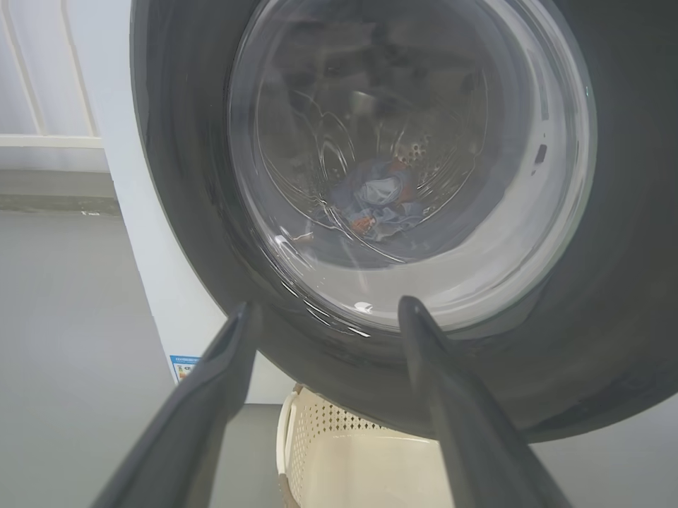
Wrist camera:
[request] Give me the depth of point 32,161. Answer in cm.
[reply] 129.2 centimetres.
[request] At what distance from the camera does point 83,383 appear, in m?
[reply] 0.625 metres.
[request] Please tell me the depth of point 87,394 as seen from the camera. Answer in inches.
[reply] 23.9 inches.
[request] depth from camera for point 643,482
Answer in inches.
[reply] 20.2 inches.
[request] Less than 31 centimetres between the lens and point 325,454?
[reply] No.
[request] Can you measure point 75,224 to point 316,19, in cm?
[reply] 121.4 centimetres.
